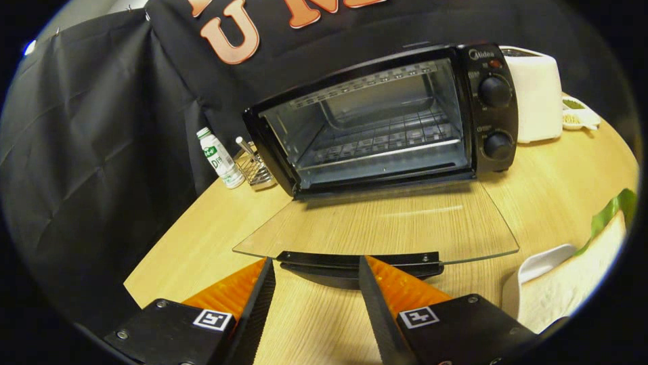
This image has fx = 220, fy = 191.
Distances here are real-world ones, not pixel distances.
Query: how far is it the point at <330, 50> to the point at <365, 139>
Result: 0.423 metres
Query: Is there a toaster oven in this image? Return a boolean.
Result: true
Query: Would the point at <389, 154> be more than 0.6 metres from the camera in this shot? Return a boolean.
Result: false
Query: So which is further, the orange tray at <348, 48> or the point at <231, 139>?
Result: no orange tray visible
